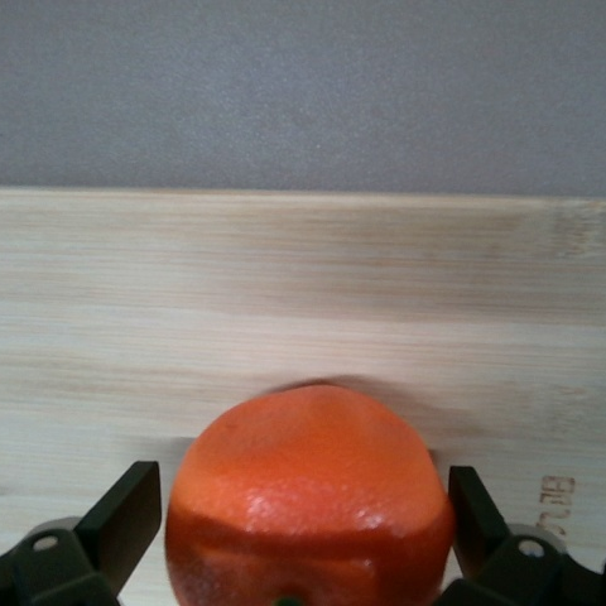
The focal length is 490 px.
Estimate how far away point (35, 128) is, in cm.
15.8
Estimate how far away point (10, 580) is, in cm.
9.9
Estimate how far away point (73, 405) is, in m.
0.17
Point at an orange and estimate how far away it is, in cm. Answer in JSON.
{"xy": [308, 499], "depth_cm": 11.1}
